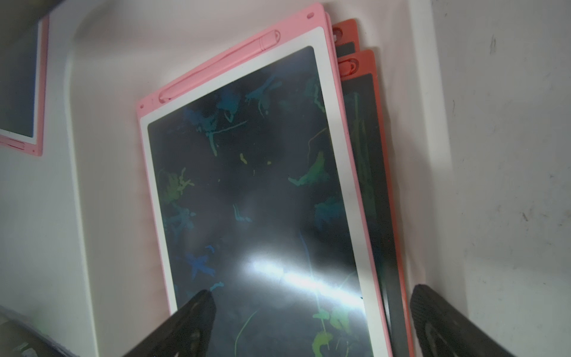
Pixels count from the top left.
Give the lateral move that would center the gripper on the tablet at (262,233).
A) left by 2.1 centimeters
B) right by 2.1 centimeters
A) left by 2.1 centimeters
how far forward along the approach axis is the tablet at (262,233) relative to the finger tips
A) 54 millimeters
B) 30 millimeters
A) 54 millimeters
